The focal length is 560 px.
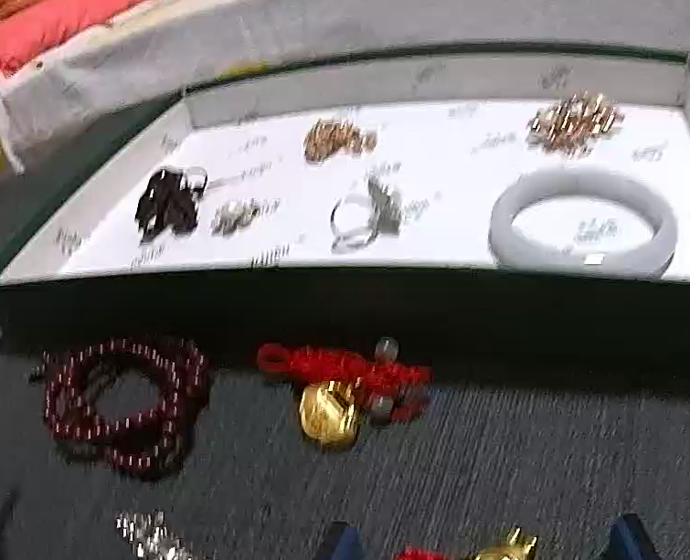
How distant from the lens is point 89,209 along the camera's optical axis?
30.7cm

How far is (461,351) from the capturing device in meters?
0.154

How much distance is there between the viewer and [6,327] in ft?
0.805

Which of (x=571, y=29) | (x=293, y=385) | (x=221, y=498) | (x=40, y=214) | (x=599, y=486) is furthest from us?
(x=571, y=29)

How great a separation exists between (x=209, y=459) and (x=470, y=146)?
0.189 meters

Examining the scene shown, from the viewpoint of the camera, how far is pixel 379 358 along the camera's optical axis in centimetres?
15.4

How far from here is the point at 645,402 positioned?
13.3 centimetres

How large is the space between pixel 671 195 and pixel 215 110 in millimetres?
297

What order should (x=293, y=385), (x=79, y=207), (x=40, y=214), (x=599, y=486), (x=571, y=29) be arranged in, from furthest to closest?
1. (x=571, y=29)
2. (x=79, y=207)
3. (x=40, y=214)
4. (x=293, y=385)
5. (x=599, y=486)

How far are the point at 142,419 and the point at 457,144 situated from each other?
19.3cm

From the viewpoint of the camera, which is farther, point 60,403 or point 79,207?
point 79,207

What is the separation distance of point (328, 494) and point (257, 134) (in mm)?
260

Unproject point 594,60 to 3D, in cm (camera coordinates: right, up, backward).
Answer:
(12.8, 12.9, -27.5)

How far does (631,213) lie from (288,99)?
236 mm

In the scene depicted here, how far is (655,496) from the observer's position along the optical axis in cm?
11.2

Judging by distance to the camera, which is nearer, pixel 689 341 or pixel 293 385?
pixel 689 341

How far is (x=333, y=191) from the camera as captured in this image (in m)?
0.260

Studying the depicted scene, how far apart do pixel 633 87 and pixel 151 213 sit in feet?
0.860

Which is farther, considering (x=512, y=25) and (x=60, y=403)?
(x=512, y=25)

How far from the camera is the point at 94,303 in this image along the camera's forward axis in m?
0.199

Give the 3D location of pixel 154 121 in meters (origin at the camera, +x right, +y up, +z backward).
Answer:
(-0.131, 0.109, -0.355)

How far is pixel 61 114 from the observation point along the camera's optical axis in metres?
0.729

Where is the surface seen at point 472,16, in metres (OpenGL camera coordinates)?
(0.103, 0.254, -0.483)
